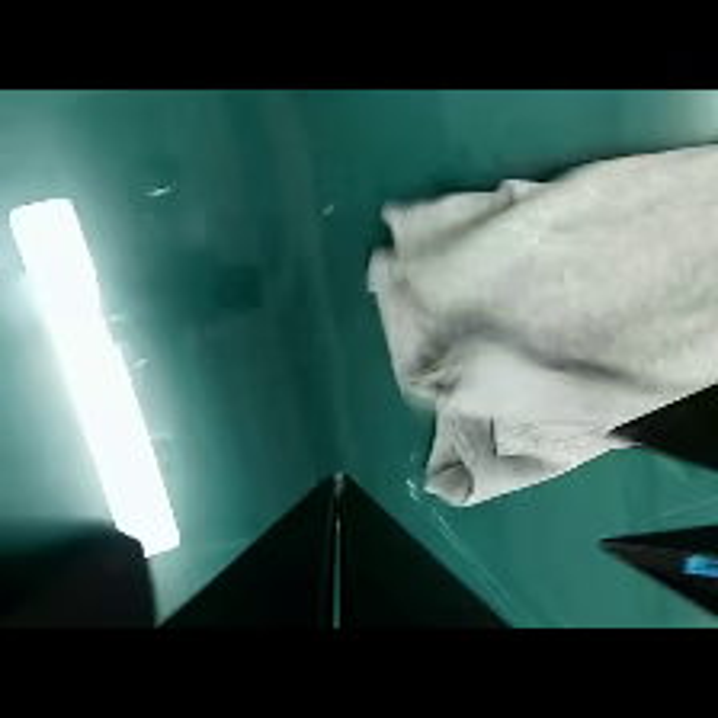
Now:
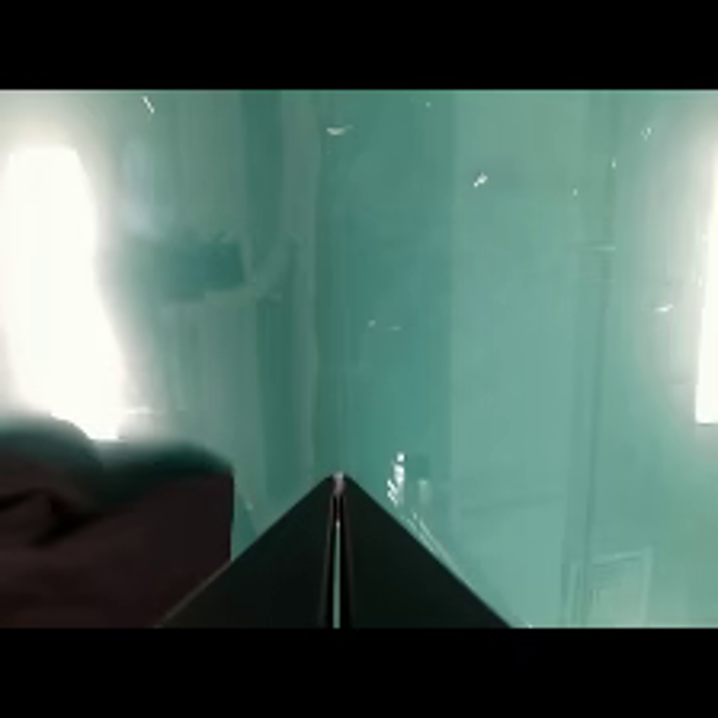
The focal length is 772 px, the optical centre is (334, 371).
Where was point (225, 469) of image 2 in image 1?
[130, 543]
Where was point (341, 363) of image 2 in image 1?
[226, 419]
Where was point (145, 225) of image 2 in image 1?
out of view
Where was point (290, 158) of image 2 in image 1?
[126, 224]
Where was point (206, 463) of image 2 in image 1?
[108, 540]
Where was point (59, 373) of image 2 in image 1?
out of view
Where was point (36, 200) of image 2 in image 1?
out of view
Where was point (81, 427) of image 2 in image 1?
out of view
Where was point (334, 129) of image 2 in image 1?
[166, 187]
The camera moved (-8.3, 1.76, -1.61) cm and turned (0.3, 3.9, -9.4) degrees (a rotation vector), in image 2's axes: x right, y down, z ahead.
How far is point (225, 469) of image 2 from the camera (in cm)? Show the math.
Match in image 1: (130, 543)
Lens distortion: small
Corrected for the turn = (130, 543) rotated by (-0.3, -3.9, 9.4) degrees = (46, 510)
Parallax in x = 46 - 225 = -179 px
Pixels from centre = 46 - 334 = -288 px
Depth = (focal length * move right - pixels from centre * move ahead) / parallax = (772 * (-8.3) - (-288) * (-1.61)) / (-179) = (-6407.6 - 463.68) / (-179) = -6871.28 / (-179) = 38.4 cm
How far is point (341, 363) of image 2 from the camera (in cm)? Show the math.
Match in image 1: (226, 419)
Lens distortion: small
Corrected for the turn = (226, 419) rotated by (-0.3, -3.9, 9.4) degrees = (165, 401)
Parallax in x = 165 - 341 = -176 px
Pixels from centre = 165 - 334 = -169 px
Depth = (focal length * move right - pixels from centre * move ahead) / parallax = (772 * (-8.3) - (-169) * (-1.61)) / (-176) = (-6407.6 - 272.09) / (-176) = -6679.69 / (-176) = 38.0 cm
